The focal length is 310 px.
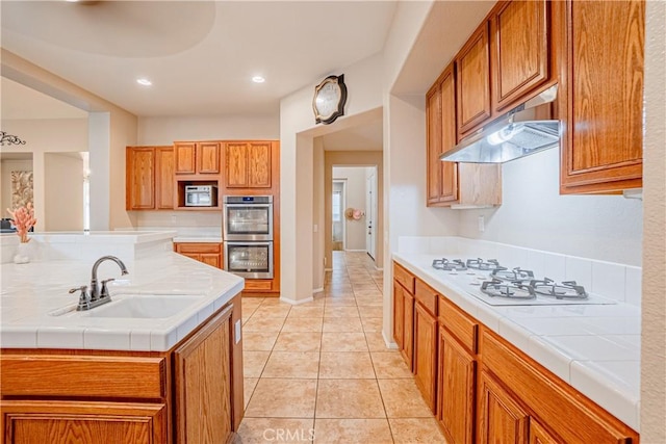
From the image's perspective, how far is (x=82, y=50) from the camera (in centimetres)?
305

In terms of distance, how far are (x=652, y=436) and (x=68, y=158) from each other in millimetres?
7873

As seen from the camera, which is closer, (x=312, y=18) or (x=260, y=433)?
(x=260, y=433)

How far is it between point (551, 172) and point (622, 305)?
31.5 inches

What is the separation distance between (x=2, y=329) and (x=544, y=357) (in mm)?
1603

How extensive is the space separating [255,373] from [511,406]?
1.92 m

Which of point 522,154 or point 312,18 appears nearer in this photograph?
point 522,154

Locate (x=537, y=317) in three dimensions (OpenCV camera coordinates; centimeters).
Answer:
(68, 32, 102)

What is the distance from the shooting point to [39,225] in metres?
5.34

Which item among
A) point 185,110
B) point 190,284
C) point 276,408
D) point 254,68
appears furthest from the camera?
point 185,110

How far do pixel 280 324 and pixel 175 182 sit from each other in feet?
9.49

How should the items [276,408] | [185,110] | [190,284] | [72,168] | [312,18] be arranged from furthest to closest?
[72,168]
[185,110]
[312,18]
[276,408]
[190,284]

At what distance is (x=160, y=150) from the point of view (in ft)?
16.1

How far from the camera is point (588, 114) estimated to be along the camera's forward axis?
1.01 m

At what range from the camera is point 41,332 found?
958mm

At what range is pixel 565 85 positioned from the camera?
43.7 inches

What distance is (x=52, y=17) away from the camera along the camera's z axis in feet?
8.22

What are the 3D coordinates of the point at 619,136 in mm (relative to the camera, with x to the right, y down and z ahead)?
(841, -250, 898)

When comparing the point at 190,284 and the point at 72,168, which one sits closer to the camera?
the point at 190,284

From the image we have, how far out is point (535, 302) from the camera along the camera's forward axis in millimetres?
1189

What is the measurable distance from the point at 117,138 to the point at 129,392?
15.9ft

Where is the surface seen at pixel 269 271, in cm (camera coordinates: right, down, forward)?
(-95, 74, 455)

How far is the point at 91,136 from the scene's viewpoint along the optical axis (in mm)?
4473
